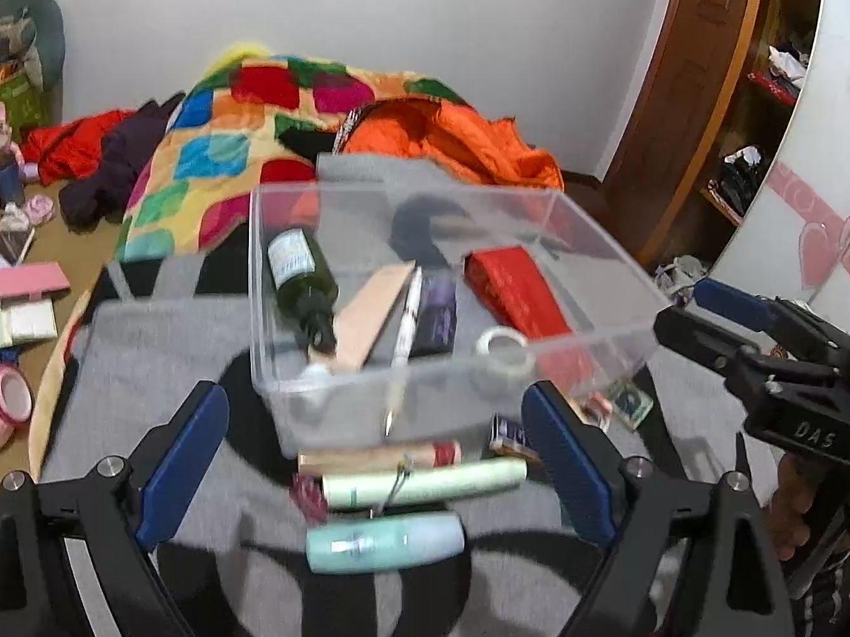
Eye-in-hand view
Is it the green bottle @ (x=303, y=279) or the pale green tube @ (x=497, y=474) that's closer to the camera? the pale green tube
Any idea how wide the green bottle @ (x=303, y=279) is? 3.9 centimetres
